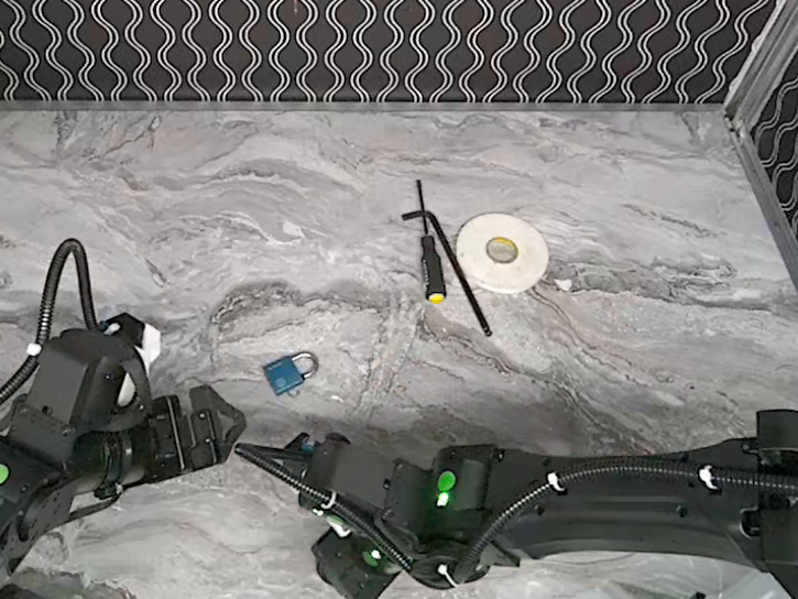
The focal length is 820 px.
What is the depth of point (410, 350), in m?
0.977
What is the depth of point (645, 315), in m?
1.010
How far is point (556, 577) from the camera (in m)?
0.826
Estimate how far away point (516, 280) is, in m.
1.034
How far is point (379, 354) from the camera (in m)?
0.973
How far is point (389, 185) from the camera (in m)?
1.134
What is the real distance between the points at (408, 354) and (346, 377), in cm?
8.1
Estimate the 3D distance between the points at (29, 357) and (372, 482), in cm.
27.4
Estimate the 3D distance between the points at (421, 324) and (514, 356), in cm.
11.5
